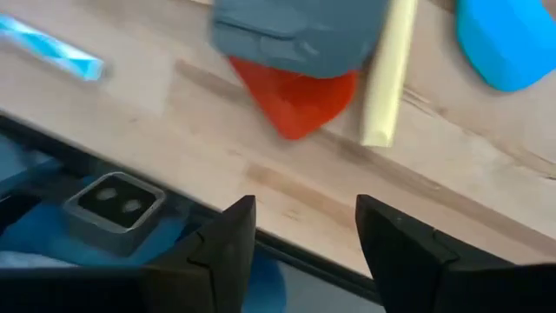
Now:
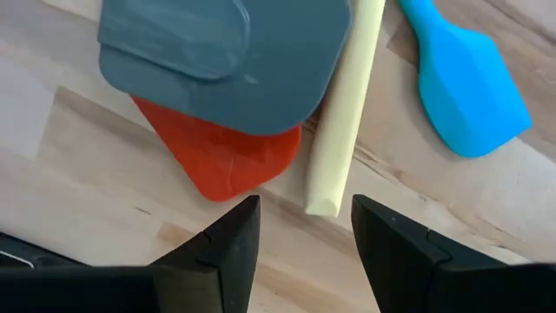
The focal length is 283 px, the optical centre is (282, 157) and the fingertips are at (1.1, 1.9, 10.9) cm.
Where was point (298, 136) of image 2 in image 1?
[352, 85]
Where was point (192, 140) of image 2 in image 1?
[272, 90]
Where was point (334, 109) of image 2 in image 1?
[383, 55]
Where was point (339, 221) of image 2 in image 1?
[391, 152]
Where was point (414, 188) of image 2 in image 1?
[459, 124]
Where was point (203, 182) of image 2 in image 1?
[280, 123]
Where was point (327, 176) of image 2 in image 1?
[378, 112]
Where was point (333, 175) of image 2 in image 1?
[384, 111]
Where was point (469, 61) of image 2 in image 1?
[504, 2]
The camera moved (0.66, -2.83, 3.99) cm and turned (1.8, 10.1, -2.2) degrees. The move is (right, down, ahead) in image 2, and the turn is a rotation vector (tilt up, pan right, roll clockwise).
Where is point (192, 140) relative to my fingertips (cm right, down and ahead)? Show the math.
In image 1: (272, 90)
Lens distortion: small
Corrected for the turn = (272, 90) rotated by (-1.8, -10.1, 2.2) degrees = (224, 97)
Shift in y = 97 - 140 = -43 px
Pixels from centre = 97 - 157 = -60 px
Depth = (focal length · move down - pixels from centre · move ahead) / shift = (283 · (-2.83) - (-60) · 3.99) / (-43) = (-800.89 - (-239.4)) / (-43) = -561.49 / (-43) = 13.1 cm
Right of the camera = (x - centre x) · depth / focal length = (192 - 282) · 13.1 / 283 = -4.2 cm
Down from the camera = (y - centre y) · depth / focal length = (140 - 157) · 13.1 / 283 = -0.8 cm
From the fingertips = (right, down, depth) - fingertips = (-4.2, -0.8, 13.1) - (1.1, 1.9, 10.9) = (-5.3, -2.7, 2.2) cm
If I closed now, would that point be between the fingertips? no
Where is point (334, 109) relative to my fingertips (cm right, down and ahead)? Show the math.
In image 1: (383, 55)
Lens distortion: small
Corrected for the turn = (383, 55) rotated by (-1.8, -10.1, 2.2) degrees = (332, 72)
Shift in y = 72 - 109 = -37 px
Pixels from centre = 72 - 157 = -85 px
Depth = (focal length · move down - pixels from centre · move ahead) / shift = (283 · (-2.83) - (-85) · 3.99) / (-37) = (-800.89 - (-339.15)) / (-37) = -461.74 / (-37) = 12.5 cm
Right of the camera = (x - centre x) · depth / focal length = (334 - 282) · 12.5 / 283 = 2.3 cm
Down from the camera = (y - centre y) · depth / focal length = (109 - 157) · 12.5 / 283 = -2.1 cm
From the fingertips = (right, down, depth) - fingertips = (2.3, -2.1, 12.5) - (1.1, 1.9, 10.9) = (1.2, -4.0, 1.6) cm
If I closed now, would that point be between the fingertips? no
